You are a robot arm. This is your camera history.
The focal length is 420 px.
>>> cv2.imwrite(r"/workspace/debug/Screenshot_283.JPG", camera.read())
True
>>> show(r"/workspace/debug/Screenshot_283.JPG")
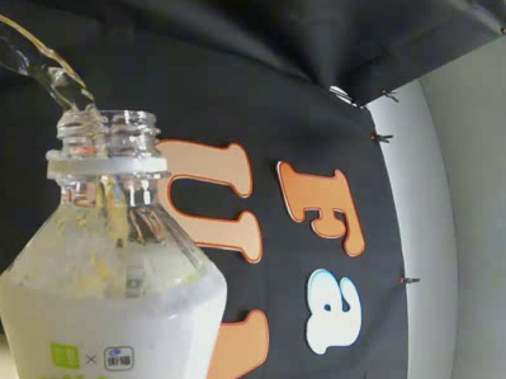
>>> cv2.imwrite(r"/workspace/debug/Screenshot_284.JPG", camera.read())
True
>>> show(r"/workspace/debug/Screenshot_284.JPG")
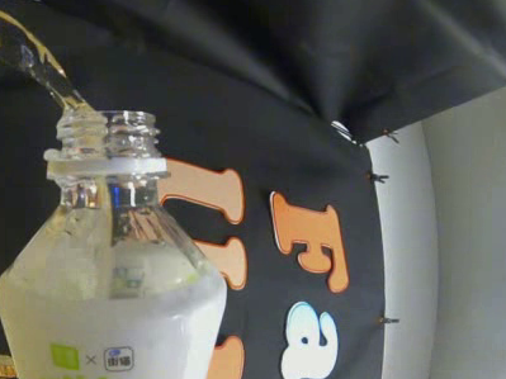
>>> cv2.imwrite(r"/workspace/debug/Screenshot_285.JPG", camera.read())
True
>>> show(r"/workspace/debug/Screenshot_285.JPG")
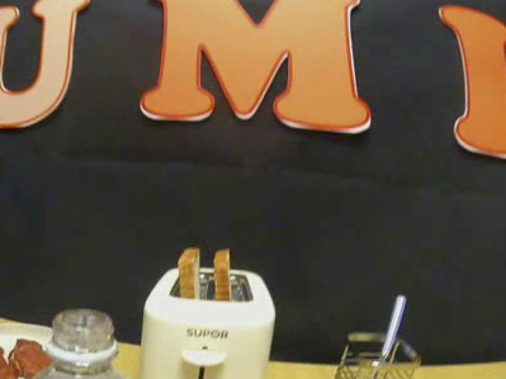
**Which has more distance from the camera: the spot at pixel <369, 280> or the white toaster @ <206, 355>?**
spot at pixel <369, 280>

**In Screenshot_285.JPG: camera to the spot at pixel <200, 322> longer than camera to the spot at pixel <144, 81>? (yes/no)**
no

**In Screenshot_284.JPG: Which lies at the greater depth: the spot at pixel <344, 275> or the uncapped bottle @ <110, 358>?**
spot at pixel <344, 275>

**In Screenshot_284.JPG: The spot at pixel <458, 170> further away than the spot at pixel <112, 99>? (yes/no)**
yes

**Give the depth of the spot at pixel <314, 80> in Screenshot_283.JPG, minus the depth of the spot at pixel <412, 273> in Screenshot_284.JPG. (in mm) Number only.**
-639

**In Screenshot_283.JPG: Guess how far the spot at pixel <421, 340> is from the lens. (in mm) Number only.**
1924

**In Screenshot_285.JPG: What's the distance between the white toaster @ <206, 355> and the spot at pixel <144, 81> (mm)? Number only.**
497

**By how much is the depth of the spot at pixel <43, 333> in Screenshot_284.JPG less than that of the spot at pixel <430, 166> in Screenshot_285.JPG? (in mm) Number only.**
514

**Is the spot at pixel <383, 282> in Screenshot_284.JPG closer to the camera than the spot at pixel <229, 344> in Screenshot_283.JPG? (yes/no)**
no

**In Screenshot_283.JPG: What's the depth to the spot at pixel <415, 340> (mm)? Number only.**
1872

